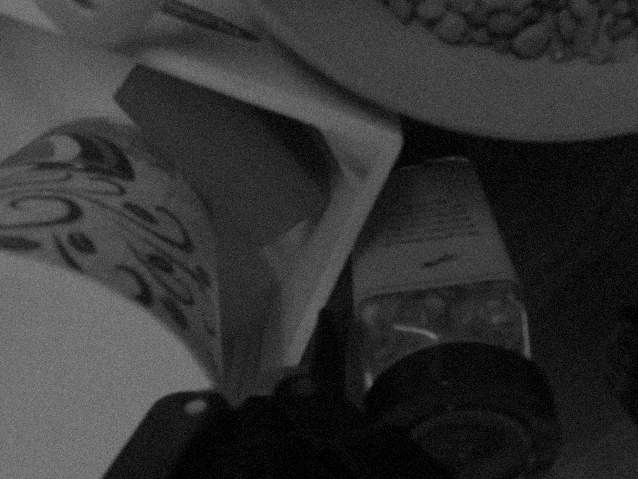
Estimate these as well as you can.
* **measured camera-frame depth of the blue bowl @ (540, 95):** 14.7 centimeters
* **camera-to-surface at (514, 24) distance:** 14.9 centimeters
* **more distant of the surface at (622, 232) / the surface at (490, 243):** the surface at (622, 232)
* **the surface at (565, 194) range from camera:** 22.5 centimeters
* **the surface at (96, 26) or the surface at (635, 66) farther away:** the surface at (635, 66)
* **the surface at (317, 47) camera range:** 13.4 centimeters
